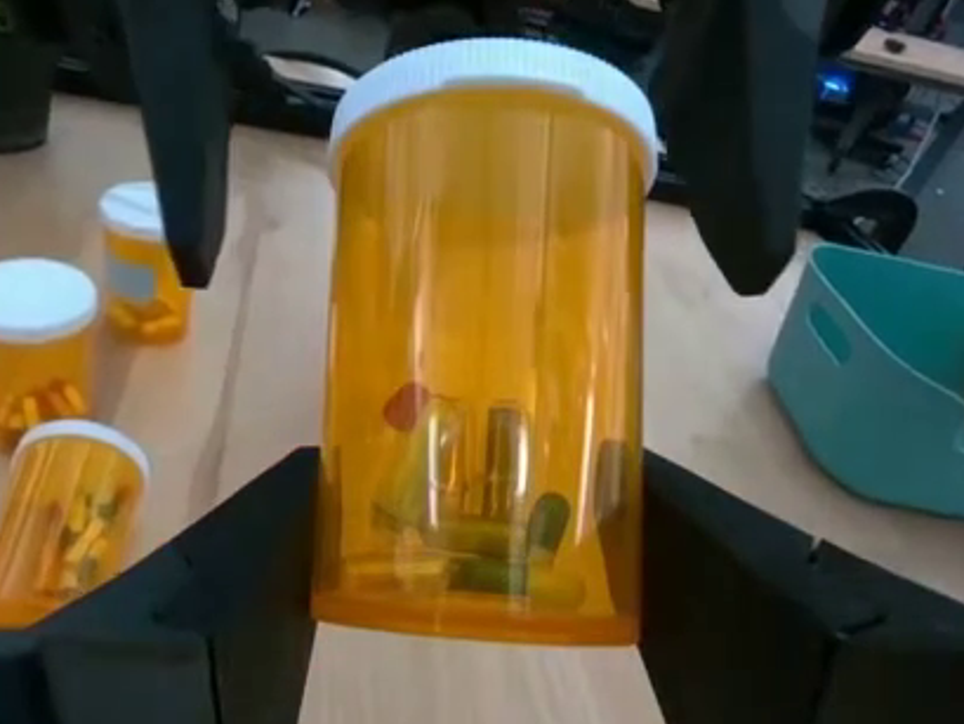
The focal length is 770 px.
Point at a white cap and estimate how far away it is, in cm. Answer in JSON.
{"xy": [24, 295], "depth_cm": 27.0}
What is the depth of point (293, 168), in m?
0.56
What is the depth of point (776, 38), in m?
0.11
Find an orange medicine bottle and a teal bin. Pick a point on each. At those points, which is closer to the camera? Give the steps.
Orange medicine bottle: pixel (496, 147), depth ≈ 8.8 cm
Teal bin: pixel (899, 326), depth ≈ 46.2 cm
Depths: 8.8 < 46.2
Closer to the camera: orange medicine bottle
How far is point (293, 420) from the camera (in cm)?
34.4
